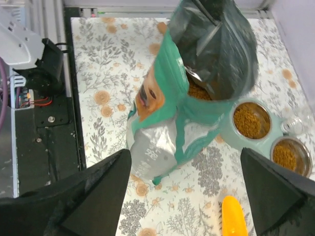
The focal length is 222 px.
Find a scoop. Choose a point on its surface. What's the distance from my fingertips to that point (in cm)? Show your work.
Where the fingertips would meet: pixel (185, 152), depth: about 14.9 cm
Scoop: pixel (234, 222), depth: about 52.9 cm
Forward = object depth - fingertip depth = 52.9 - 14.9 = 38.0 cm
Right of the fingertips: about 11.6 cm
Down from the fingertips: about 21.6 cm
Straight-line distance = sqrt(forward^2 + right^2 + down^2) = sqrt(38.0^2 + 11.6^2 + 21.6^2) = 45.2 cm
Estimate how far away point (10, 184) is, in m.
0.460
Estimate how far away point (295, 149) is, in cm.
62.9
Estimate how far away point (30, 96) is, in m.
0.526
